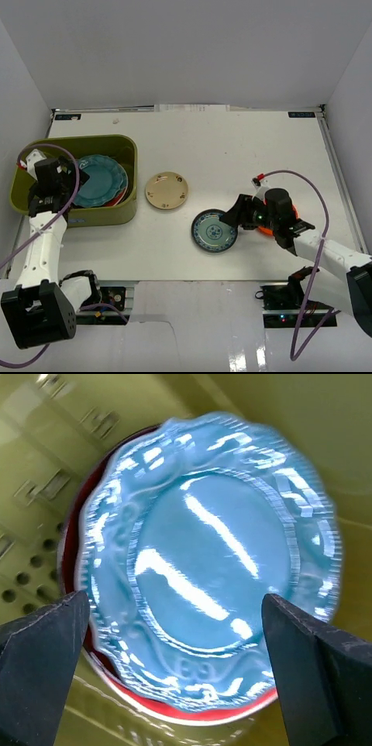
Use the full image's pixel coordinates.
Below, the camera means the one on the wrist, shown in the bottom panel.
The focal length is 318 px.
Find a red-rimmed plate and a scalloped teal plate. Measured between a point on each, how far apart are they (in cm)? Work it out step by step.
Red-rimmed plate: pixel (200, 716), depth ≈ 22.9 cm
Scalloped teal plate: pixel (207, 561), depth ≈ 22.5 cm
Offset in the image plane ≈ 11.3 cm
Depth offset = 22.9 − 22.5 = 0.4 cm
Straight-line distance = √(offset in the image plane² + depth offset²) = √(11.3² + 0.4²) = 11.3 cm
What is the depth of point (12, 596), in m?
0.231
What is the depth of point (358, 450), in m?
0.215
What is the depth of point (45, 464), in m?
0.236
